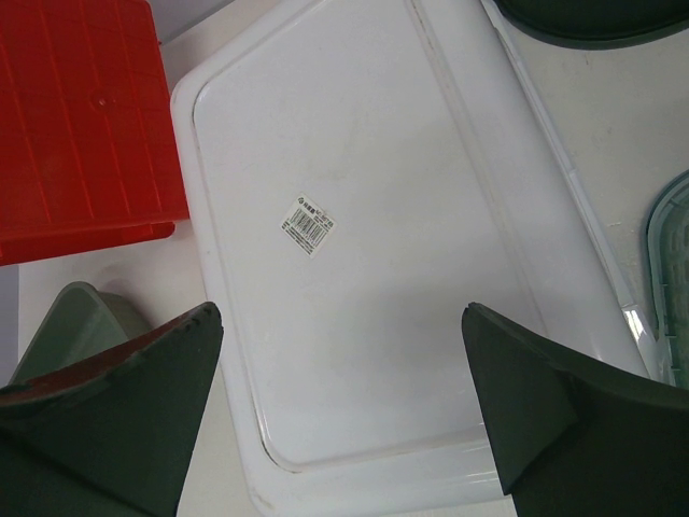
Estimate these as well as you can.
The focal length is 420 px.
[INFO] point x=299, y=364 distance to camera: 10.8 in
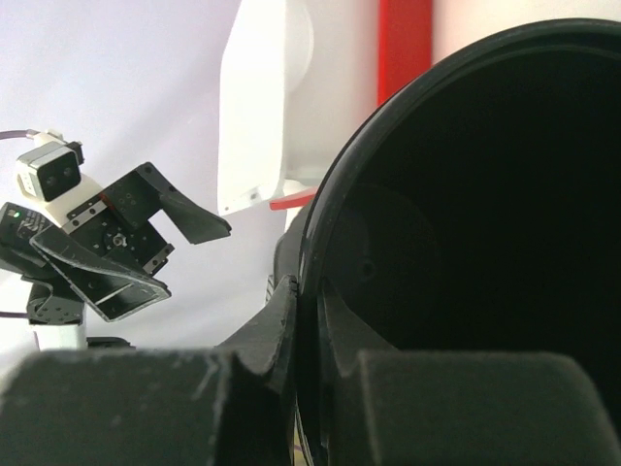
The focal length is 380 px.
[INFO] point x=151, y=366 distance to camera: 1.3 in
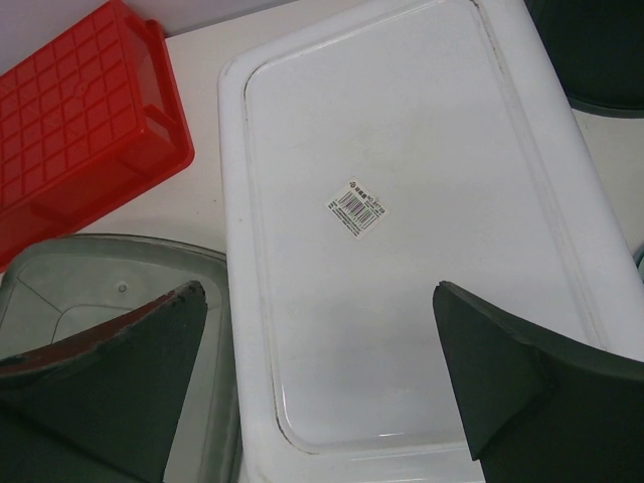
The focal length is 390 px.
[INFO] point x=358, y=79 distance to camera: 11.7 in
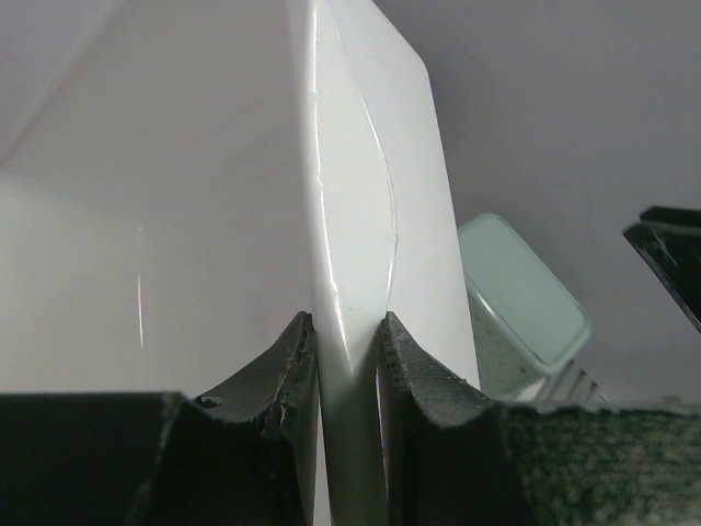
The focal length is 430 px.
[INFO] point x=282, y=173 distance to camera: 10.5 in
